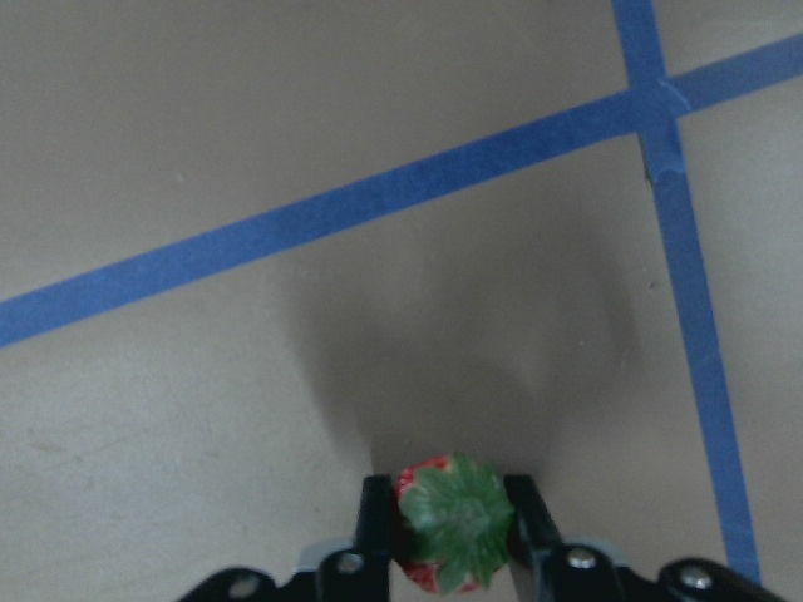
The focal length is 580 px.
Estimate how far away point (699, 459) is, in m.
0.17
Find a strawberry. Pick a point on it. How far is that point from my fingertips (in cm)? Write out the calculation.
Where the fingertips would meet: pixel (447, 512), depth ≈ 16.0 cm
Strawberry: pixel (456, 511), depth ≈ 13.0 cm
Forward = object depth − fingertip depth = 13.0 − 16.0 = -3.0 cm
Right of the fingertips ≈ 0.0 cm
Down from the fingertips ≈ -1.1 cm
Straight-line distance = √(forward² + right² + down²) = √((-3.0)² + 0.0² + (-1.1)²) = 3.2 cm
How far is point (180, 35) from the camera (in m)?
0.13
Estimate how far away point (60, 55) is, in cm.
12.9
